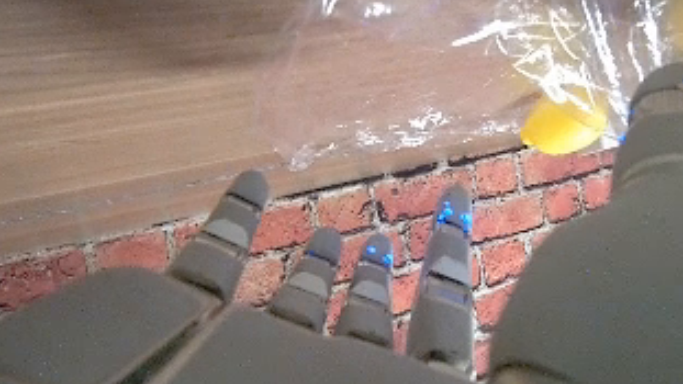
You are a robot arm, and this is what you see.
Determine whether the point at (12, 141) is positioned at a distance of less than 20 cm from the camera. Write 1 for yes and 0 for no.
0

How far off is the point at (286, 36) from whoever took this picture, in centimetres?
21.0

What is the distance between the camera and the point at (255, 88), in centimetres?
26.7

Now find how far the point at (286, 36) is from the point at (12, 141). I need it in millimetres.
149

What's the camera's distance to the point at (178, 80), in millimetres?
233

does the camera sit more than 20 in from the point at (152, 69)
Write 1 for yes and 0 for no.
0

